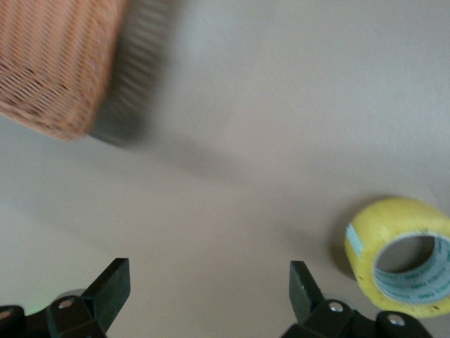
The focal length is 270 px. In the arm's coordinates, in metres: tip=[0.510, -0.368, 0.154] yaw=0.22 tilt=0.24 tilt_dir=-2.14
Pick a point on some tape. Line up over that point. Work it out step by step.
Tape: pixel (418, 292)
Spot straight below the gripper: (241, 191)
Gap right in the picture ~ 0.185 m
Gap up in the picture ~ -0.090 m
Picture right, in the arm's axes = (cos(yaw), sin(yaw)) = (cos(0.22), sin(0.22)) = (0.976, 0.218)
Picture up, in the arm's axes = (-sin(yaw), cos(yaw)) = (-0.218, 0.976)
Move = gap right * picture right + gap up * picture up = 0.185 * (0.976, 0.218) + (-0.090) * (-0.218, 0.976) = (0.200, -0.048) m
New position = tip + move = (0.510, -0.368) + (0.200, -0.048) = (0.710, -0.416) m
Distance to move = sqrt(0.200**2 + (-0.048)**2) = 0.206 m
Lined up to begin with (within 0.02 m)? 0.206 >= 0.02, so no
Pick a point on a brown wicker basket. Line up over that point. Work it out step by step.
Brown wicker basket: pixel (58, 42)
Spot straight below the gripper: (241, 191)
Gap right in the picture ~ -0.200 m
Gap up in the picture ~ 0.169 m
Picture right, in the arm's axes = (cos(yaw), sin(yaw)) = (cos(0.22), sin(0.22)) = (0.976, 0.218)
Picture up, in the arm's axes = (-sin(yaw), cos(yaw)) = (-0.218, 0.976)
Move = gap right * picture right + gap up * picture up = -0.200 * (0.976, 0.218) + 0.169 * (-0.218, 0.976) = (-0.232, 0.121) m
New position = tip + move = (0.510, -0.368) + (-0.232, 0.121) = (0.278, -0.247) m
Distance to move = sqrt((-0.232)**2 + 0.121**2) = 0.262 m
Lined up to begin with (within 0.02 m)? 0.262 >= 0.02, so no
